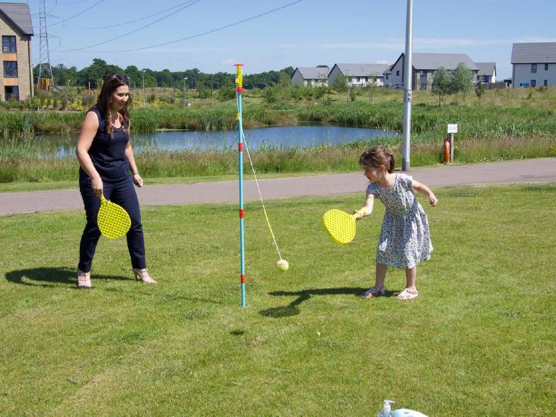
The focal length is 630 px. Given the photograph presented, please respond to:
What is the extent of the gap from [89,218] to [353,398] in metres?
3.56

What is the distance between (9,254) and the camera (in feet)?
27.2

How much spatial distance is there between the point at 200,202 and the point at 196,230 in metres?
3.56

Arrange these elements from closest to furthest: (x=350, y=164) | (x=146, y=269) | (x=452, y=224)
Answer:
(x=146, y=269) < (x=452, y=224) < (x=350, y=164)

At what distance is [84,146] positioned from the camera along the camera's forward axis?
6.07m

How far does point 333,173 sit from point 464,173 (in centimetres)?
368

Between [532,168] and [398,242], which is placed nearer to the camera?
[398,242]

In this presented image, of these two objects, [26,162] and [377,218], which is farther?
[26,162]

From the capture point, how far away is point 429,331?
525 cm

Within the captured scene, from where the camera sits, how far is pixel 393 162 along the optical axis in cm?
594

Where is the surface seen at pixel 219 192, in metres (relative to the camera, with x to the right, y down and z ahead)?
(-1.37, -0.38, 14.94)

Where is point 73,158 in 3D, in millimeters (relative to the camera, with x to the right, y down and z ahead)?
(-6621, -1615, 20372)

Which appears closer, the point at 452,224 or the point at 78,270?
the point at 78,270

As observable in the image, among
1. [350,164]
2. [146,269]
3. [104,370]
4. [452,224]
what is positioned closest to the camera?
[104,370]

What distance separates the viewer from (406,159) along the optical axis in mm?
18688

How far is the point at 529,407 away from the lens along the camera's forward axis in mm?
4003

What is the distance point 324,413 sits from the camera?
398cm

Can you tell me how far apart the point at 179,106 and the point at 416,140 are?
51496 mm

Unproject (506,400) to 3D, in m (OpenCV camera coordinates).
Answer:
(1.46, 1.23, 4.10)

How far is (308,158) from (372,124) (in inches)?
1484

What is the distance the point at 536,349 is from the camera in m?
4.86

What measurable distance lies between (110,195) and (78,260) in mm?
1843

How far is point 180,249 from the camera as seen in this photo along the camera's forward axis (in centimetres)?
844
